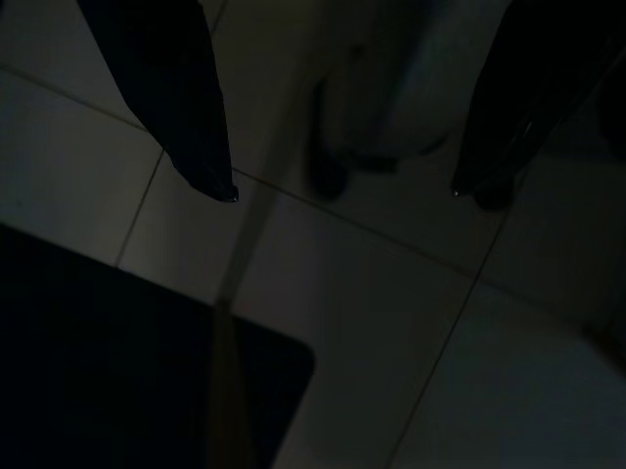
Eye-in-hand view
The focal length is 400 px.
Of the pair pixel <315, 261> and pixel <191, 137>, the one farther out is pixel <315, 261>.
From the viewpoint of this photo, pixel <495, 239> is 65 cm away.
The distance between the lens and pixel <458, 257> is 65 cm.
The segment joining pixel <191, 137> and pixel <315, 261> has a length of 56 cm.
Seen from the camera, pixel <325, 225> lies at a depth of 64 cm.
